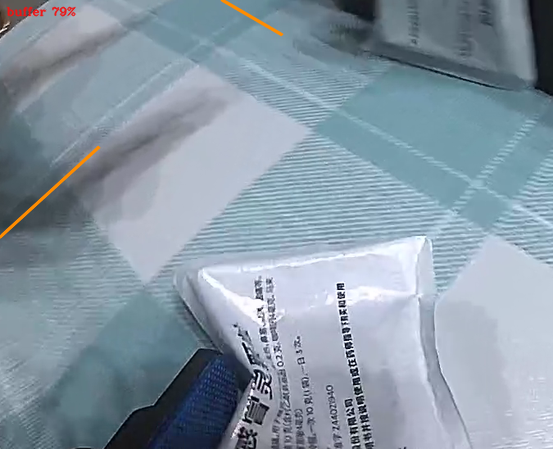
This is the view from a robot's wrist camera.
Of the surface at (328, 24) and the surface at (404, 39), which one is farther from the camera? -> surface at (328, 24)
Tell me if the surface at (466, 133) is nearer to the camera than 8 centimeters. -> no
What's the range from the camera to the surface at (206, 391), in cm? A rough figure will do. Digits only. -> 10
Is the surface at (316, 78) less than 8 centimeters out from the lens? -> no
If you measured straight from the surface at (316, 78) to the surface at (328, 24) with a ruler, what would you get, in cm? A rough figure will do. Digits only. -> 4
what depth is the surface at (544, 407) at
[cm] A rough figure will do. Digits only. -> 10
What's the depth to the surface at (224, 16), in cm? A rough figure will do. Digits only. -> 24
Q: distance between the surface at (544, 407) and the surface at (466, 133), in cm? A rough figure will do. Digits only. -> 9
